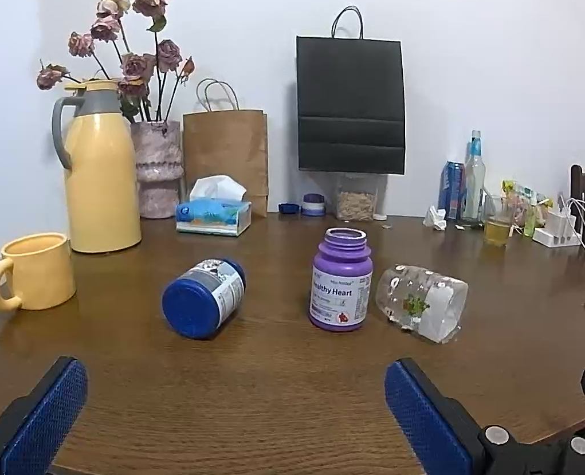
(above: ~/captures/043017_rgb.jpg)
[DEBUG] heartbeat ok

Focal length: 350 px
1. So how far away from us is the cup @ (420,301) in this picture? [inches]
13.6
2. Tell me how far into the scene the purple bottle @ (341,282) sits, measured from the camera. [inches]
13.8
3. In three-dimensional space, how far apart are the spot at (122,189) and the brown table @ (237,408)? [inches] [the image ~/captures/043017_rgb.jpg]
18.4
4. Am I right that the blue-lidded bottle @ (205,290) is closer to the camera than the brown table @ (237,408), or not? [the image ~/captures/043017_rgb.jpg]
nope
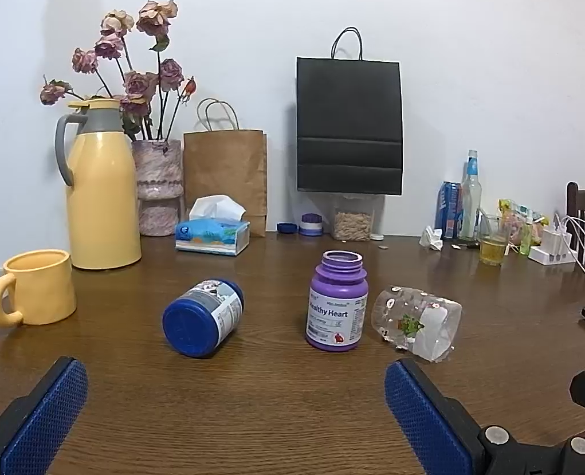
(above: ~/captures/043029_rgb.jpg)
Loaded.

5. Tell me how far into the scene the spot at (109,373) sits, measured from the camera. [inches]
11.4
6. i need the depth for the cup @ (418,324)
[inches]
13.7
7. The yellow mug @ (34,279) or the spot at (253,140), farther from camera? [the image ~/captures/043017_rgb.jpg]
spot at (253,140)
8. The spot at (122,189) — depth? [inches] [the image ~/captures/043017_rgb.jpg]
22.4
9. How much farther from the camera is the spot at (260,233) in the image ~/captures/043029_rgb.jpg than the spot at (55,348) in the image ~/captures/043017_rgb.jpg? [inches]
23.6
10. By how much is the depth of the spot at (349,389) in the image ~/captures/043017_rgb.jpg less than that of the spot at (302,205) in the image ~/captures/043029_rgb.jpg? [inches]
26.8
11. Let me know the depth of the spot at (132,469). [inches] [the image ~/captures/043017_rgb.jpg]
6.9
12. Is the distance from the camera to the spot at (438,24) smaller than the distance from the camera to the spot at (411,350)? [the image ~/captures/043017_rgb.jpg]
nope
